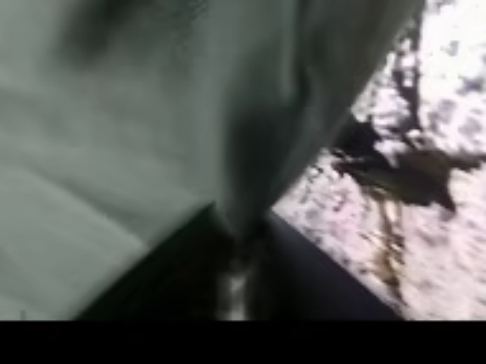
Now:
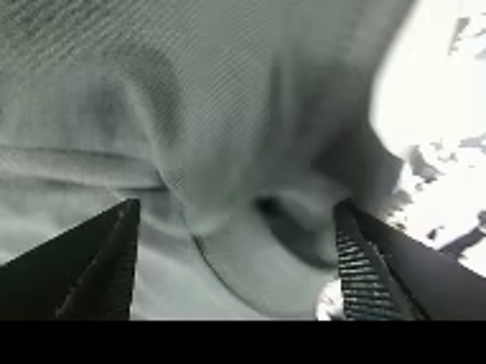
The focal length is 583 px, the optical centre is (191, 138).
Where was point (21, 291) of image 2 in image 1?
on the gripper
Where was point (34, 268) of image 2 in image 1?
on the gripper
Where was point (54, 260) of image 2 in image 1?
on the gripper
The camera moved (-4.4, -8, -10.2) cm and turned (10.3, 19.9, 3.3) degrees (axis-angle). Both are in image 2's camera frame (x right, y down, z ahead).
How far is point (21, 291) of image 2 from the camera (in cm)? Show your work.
In image 1: it moves with the camera, so can't triangulate
Depth by eye ≈ 11.2 cm
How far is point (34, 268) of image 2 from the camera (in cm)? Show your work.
In image 1: it moves with the camera, so can't triangulate
Depth by eye ≈ 12.2 cm
